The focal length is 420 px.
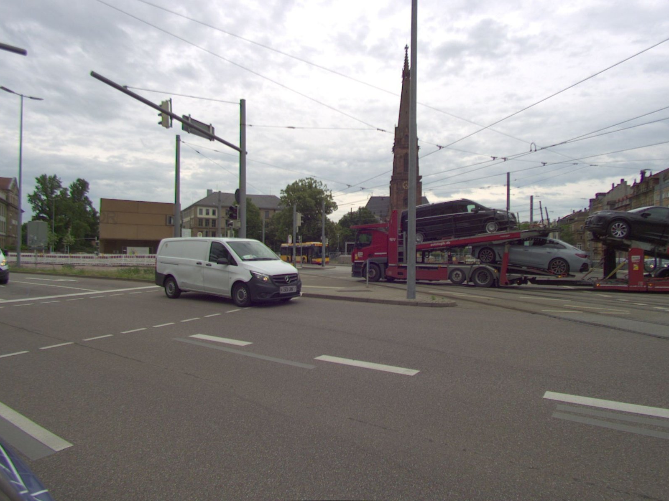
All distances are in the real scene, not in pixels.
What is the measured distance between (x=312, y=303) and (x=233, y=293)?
2.21 m

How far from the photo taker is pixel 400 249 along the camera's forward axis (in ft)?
66.5

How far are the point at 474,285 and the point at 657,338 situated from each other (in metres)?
11.6

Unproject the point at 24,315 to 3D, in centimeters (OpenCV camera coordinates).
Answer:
(-731, 148, 988)

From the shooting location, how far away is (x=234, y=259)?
11.9m

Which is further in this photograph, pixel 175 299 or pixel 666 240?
pixel 666 240

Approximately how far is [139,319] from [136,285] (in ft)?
32.6

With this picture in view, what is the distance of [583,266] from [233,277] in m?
13.6

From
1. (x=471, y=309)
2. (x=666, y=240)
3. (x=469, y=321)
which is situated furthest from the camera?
(x=666, y=240)

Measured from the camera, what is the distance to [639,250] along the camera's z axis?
59.6 feet

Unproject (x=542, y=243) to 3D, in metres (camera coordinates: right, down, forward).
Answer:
(8.57, -0.27, 17.09)

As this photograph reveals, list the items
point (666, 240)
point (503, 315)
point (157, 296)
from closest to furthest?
point (503, 315)
point (157, 296)
point (666, 240)

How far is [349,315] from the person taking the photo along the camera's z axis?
9817 millimetres

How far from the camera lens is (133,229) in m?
51.6

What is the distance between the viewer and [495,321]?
8.69m

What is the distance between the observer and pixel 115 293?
48.1 feet

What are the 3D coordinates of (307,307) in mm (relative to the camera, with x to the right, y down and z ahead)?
(-716, 1479, 11099)

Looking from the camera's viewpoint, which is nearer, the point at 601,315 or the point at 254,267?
the point at 601,315

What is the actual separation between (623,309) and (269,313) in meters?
8.91

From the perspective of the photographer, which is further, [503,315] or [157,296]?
[157,296]

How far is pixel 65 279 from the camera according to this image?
72.1 ft

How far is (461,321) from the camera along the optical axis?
8824 mm

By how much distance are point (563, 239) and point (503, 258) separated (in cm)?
238
